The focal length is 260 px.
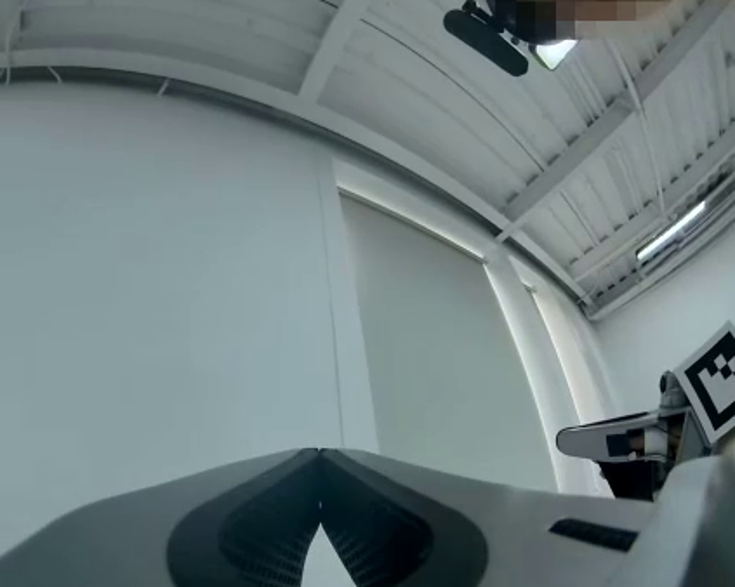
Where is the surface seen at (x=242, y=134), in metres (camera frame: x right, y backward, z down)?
(-0.547, -1.036, -0.750)

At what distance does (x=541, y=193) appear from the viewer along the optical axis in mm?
2047

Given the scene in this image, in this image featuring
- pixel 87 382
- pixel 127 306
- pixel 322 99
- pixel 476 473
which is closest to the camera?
pixel 87 382

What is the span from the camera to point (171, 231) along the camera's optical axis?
55.8 centimetres

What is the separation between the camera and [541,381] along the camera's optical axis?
1631mm

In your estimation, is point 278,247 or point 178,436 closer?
point 178,436

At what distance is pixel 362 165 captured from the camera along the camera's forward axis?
4.988 ft

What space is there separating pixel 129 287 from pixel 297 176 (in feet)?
2.692

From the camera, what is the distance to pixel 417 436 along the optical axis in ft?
2.770

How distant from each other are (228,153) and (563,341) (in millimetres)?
3204

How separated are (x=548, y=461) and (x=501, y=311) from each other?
1.100 meters

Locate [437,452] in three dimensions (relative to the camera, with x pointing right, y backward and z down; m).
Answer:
(0.269, -0.852, 0.571)

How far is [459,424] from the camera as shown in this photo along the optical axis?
100.2 centimetres

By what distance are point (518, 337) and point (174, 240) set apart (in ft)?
6.968

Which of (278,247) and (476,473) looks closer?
(278,247)

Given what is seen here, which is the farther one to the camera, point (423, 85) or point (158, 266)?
point (423, 85)

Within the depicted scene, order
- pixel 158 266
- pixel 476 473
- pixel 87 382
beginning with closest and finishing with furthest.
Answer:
pixel 87 382 < pixel 158 266 < pixel 476 473

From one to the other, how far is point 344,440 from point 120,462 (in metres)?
0.439

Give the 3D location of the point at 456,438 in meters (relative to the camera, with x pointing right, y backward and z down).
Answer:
(0.370, -0.947, 0.570)

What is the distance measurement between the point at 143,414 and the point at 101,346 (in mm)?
158

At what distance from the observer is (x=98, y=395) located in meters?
0.287

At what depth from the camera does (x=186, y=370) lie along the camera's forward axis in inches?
16.19

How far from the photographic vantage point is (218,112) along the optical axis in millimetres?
1062
